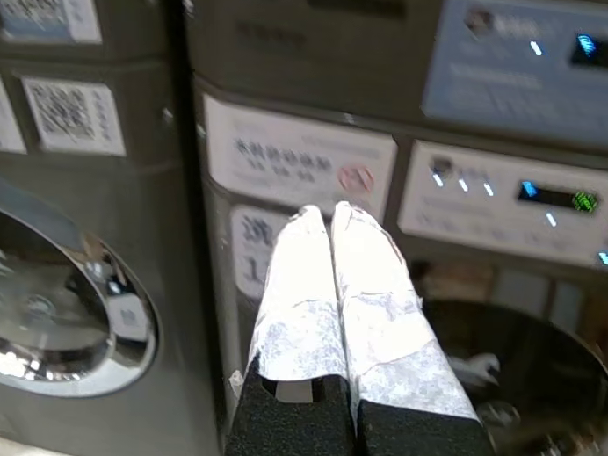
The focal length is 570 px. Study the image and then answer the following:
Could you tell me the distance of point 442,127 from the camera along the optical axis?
493mm

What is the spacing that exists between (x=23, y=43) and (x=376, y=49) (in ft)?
1.14

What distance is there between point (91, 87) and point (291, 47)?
0.23 meters

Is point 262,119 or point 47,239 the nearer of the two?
point 262,119

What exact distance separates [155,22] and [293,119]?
16.4 centimetres

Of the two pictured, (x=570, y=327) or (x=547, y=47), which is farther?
(x=570, y=327)

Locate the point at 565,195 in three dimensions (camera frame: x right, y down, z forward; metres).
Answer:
(0.227, -0.028, 0.510)

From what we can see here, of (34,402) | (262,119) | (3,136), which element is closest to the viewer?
(262,119)

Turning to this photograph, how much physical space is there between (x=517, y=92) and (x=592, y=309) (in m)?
0.28

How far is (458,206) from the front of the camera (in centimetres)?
54.2

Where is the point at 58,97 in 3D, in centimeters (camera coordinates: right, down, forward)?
(-25.9, -13.6, 59.5)

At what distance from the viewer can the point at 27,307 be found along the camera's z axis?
87.8cm

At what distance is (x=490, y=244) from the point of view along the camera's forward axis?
56.4 cm

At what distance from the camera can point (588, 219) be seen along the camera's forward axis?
52.1cm

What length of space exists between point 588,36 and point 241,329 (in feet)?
1.76

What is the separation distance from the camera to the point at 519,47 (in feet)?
1.42

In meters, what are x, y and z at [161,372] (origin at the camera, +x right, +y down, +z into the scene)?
(-0.239, 0.242, 0.940)

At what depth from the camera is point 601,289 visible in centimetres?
58.0

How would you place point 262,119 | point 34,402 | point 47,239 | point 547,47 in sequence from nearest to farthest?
point 547,47 → point 262,119 → point 47,239 → point 34,402

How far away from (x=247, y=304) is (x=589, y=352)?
0.41 meters

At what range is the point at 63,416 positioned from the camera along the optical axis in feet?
3.63

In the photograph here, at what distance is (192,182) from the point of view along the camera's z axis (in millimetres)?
694
